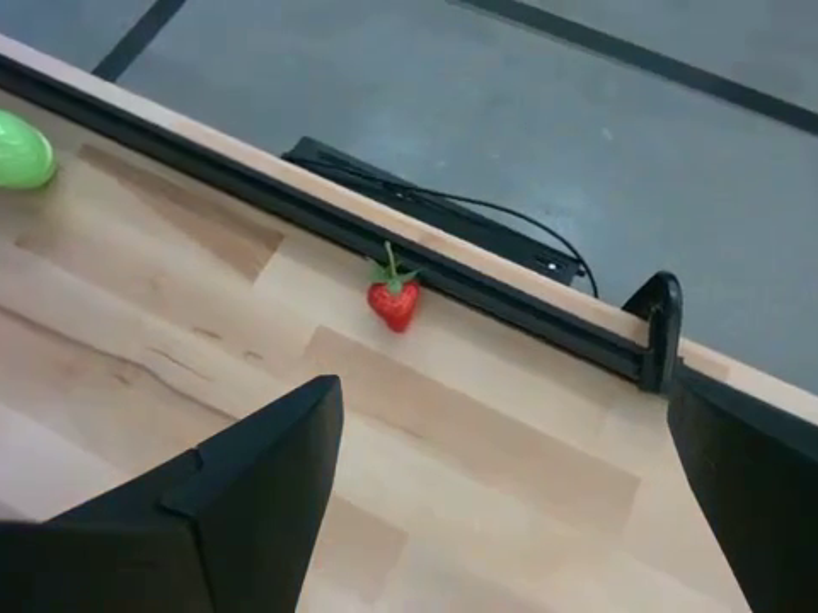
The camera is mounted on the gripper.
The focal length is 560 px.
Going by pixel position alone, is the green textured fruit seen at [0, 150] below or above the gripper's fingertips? above
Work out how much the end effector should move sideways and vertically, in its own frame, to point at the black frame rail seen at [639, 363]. 93 mm to the right and 98 mm down
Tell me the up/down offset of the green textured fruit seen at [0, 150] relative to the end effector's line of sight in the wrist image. 26 mm up
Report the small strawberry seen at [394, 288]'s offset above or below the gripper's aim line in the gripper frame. 55 mm down
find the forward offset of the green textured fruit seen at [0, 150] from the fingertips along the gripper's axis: 265 mm
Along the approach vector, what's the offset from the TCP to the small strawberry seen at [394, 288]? 230 mm
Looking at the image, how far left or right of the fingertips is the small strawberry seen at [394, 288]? 59 mm to the left
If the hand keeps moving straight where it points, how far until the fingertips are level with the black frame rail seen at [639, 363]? 212 mm
